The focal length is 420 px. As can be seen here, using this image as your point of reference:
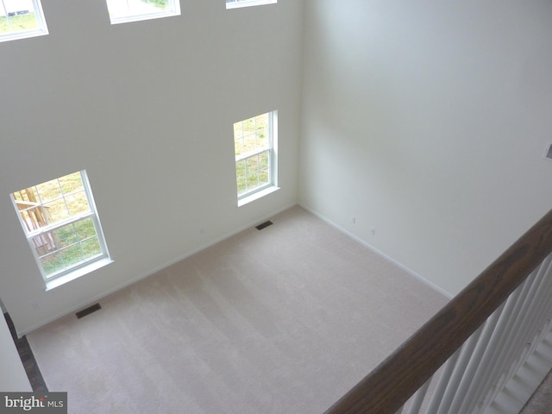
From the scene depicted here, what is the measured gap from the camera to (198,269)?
620 centimetres

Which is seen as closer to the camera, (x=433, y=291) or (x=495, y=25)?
(x=495, y=25)

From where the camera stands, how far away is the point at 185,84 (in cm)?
525

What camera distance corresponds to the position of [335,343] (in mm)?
5078

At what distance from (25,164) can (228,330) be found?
296 cm

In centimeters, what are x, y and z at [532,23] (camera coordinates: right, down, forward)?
(240, -172, 395)

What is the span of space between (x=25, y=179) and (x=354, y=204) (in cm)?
441

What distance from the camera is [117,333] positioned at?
17.1 ft

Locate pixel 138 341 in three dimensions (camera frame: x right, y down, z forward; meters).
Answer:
(-1.67, 1.63, 5.11)

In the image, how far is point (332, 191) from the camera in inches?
269

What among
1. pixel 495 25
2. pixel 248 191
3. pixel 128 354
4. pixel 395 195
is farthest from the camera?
pixel 248 191

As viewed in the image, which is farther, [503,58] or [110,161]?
[110,161]

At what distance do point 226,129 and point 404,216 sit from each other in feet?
9.10

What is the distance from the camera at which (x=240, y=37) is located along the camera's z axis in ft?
18.0

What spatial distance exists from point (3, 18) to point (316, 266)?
4693mm

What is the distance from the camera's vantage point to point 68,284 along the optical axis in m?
5.34

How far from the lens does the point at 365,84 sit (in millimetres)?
5645

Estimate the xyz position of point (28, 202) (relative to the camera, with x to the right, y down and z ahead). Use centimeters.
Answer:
(-283, -5, 480)

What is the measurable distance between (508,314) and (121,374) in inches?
180

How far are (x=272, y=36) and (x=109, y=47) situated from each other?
229 cm

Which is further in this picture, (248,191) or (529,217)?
(248,191)

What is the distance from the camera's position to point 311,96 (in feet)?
21.3

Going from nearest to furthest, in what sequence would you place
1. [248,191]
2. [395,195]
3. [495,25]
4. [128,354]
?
[495,25], [128,354], [395,195], [248,191]
